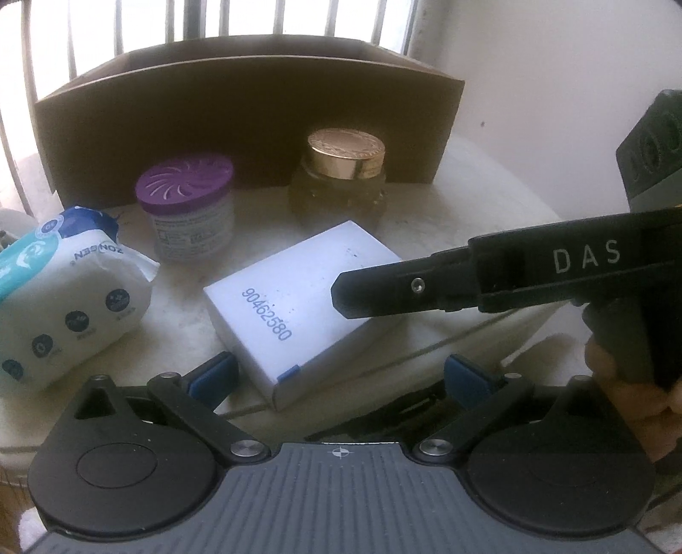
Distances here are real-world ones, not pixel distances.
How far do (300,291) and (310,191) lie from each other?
0.09 meters

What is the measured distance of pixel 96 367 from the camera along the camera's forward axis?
12.9 cm

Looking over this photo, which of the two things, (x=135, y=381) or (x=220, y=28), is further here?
(x=220, y=28)

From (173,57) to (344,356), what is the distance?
0.45m

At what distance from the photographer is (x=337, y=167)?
181 millimetres

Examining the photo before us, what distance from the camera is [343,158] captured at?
0.583 ft

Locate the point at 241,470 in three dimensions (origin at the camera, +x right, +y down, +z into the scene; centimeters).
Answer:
(-2.0, 3.7, 5.3)

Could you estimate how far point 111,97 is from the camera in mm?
139

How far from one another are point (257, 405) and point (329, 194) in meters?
0.13

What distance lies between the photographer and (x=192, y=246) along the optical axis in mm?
177

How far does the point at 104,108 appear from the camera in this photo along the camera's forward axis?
0.14 meters

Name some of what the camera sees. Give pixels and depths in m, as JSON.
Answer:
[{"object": "gold lid", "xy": [346, 151], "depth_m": 0.182}, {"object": "brown cardboard box", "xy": [238, 123], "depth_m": 0.187}, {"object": "white box", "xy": [293, 306], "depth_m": 0.131}, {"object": "purple-lidded tub", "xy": [188, 214], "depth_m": 0.161}]

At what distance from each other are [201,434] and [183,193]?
141 millimetres

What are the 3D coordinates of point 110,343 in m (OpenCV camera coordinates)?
(-0.127, 0.033, 0.136)

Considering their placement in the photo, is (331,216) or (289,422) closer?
(289,422)

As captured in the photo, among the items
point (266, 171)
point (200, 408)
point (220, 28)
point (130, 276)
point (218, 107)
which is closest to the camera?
point (200, 408)

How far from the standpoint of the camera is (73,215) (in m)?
0.12

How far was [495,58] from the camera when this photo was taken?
56.6cm
